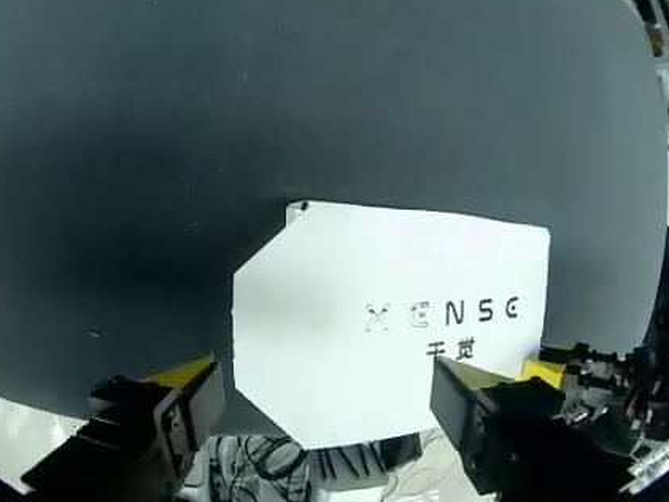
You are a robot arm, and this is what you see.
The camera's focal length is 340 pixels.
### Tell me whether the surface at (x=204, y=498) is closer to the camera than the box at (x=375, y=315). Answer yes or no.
No.

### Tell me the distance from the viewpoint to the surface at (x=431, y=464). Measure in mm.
1311 millimeters.

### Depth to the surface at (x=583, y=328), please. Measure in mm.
326 millimeters.

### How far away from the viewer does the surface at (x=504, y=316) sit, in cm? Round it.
22 centimeters.

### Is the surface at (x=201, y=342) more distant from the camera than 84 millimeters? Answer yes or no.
Yes.

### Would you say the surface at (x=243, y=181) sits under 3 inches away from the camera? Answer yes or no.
No.

